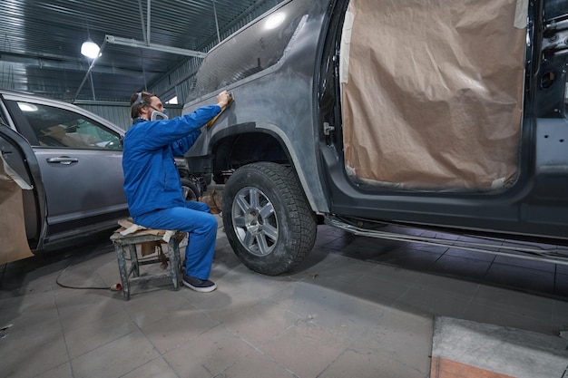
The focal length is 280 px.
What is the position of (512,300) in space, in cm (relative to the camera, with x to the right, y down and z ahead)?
(144, 70, 175)

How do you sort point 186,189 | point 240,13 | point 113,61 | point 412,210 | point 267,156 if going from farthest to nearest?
point 113,61 → point 240,13 → point 186,189 → point 267,156 → point 412,210

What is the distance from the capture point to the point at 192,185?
4.73m

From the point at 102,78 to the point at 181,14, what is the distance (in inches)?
272

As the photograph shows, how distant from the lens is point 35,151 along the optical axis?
2592mm

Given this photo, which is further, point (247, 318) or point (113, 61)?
point (113, 61)

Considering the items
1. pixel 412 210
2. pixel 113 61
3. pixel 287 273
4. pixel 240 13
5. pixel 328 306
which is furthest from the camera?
pixel 113 61

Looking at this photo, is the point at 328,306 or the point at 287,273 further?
the point at 287,273

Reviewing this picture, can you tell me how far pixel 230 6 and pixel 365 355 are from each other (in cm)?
746

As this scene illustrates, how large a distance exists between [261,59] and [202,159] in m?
1.07

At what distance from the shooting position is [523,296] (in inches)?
70.3

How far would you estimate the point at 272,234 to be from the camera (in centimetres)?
216

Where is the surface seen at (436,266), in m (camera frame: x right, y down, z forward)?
(1.28, 0.65, 2.33)

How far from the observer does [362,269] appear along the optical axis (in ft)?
7.75

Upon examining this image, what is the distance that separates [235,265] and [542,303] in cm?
224

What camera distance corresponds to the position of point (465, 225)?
4.48 feet

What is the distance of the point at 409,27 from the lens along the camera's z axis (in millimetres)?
1403

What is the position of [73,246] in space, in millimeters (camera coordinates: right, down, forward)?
(-2808, 764, 3713)

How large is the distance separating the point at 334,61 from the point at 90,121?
306cm

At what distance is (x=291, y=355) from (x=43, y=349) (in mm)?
1478

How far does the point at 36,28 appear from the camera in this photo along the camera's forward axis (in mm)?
6938

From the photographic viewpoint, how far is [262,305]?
6.20 ft

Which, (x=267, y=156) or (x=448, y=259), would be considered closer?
(x=448, y=259)
